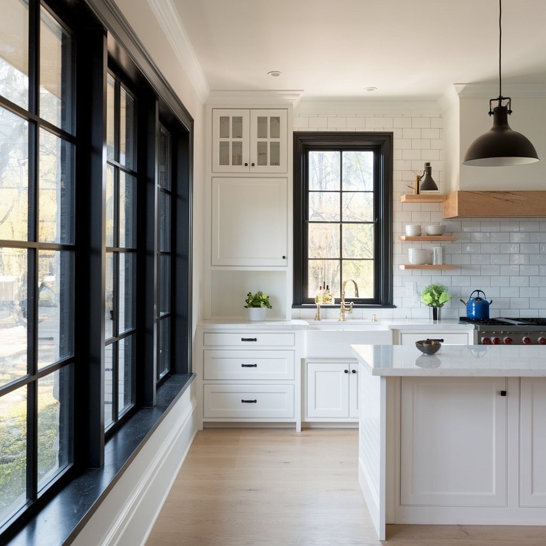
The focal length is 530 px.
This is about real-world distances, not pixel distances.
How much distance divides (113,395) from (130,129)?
55.7 inches

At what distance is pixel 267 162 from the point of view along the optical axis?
4.70m

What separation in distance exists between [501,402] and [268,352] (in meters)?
2.10

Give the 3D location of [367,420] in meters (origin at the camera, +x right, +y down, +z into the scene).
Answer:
(0.54, 0.83, 3.00)

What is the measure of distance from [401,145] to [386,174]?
0.30 m

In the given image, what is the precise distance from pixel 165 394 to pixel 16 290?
6.31ft

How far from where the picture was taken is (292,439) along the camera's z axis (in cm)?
426

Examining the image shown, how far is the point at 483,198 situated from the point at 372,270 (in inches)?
46.9

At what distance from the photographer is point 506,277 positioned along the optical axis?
4.91 m

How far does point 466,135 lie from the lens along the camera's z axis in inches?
177

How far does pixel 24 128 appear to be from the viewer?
1657 mm

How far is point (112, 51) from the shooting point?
231 cm

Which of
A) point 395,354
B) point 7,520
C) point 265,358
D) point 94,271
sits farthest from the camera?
point 265,358

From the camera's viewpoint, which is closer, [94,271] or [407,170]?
[94,271]

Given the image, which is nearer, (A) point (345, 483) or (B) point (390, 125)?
(A) point (345, 483)

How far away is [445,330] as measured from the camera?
4418 millimetres

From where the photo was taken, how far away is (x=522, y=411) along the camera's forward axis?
2742 mm

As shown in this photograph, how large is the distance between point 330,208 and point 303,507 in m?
2.86

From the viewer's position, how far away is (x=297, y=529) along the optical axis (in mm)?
2771

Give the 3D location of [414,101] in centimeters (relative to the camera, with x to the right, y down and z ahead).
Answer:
(131, -159, 491)

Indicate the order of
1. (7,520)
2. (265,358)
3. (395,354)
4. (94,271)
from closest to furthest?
(7,520) → (94,271) → (395,354) → (265,358)

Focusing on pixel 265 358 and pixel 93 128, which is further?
pixel 265 358

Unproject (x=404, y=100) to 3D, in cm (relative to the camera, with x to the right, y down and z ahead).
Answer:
(121, -159, 488)
